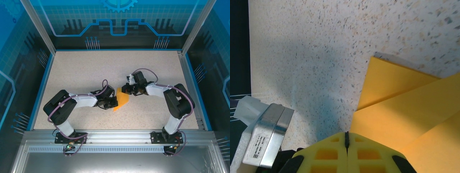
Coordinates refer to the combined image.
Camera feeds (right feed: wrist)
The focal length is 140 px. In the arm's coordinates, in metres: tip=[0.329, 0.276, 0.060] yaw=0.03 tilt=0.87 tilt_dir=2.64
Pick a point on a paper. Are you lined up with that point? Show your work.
Paper: pixel (399, 104)
Spot straight below the gripper: (386, 123)
Offset right in the picture ≈ 0.012 m
Offset up in the picture ≈ 0.019 m
Picture right, in the arm's axes = (cos(yaw), sin(yaw)) = (cos(0.03), sin(0.03)) = (1.000, 0.030)
Picture up, in the arm's axes = (-sin(yaw), cos(yaw)) = (-0.030, 1.000)
Move = offset right * picture right + offset up * picture up = 0.012 * (1.000, 0.030) + 0.019 * (-0.030, 1.000) = (0.011, 0.019) m
Target = tip + move = (0.329, 0.276) + (0.011, 0.019) = (0.340, 0.295) m
Distance to move = sqrt(0.011^2 + 0.019^2) = 0.022 m
Lined up (within 0.02 m)? 0.022 >= 0.02, so no
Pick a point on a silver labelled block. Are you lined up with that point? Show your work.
Silver labelled block: pixel (266, 135)
Spot straight below the gripper: (386, 123)
Offset right in the picture ≈ -0.060 m
Offset up in the picture ≈ -0.004 m
Picture right, in the arm's axes = (cos(yaw), sin(yaw)) = (cos(0.03), sin(0.03)) = (1.000, 0.030)
Picture up, in the arm's axes = (-sin(yaw), cos(yaw)) = (-0.030, 1.000)
Move = offset right * picture right + offset up * picture up = -0.060 * (1.000, 0.030) + (-0.004) * (-0.030, 1.000) = (-0.060, -0.006) m
Target = tip + move = (0.329, 0.276) + (-0.060, -0.006) = (0.269, 0.270) m
Distance to move = sqrt((-0.060)^2 + (-0.006)^2) = 0.060 m
Lined up (within 0.02 m)? 0.060 >= 0.02, so no
